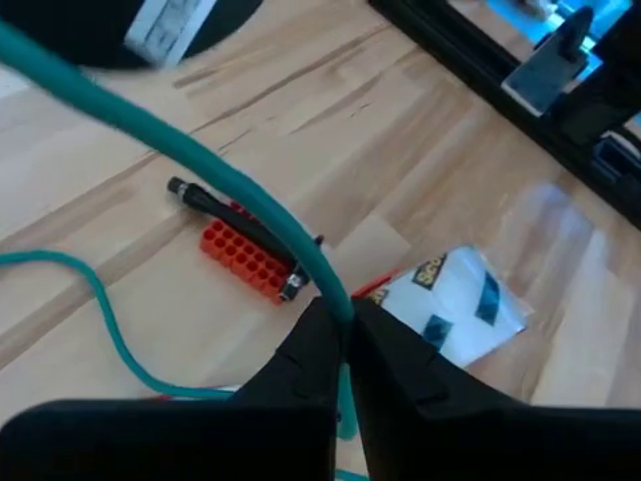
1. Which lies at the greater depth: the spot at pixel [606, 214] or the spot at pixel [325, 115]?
The spot at pixel [606, 214]
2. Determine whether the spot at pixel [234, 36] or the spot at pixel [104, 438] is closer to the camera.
The spot at pixel [104, 438]
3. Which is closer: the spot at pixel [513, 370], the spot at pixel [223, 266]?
The spot at pixel [223, 266]
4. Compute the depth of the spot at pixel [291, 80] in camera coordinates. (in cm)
Around 37 cm
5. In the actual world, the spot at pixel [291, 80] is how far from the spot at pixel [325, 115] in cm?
Around 4 cm
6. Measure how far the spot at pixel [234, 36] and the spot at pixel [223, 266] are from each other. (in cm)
Around 22 cm
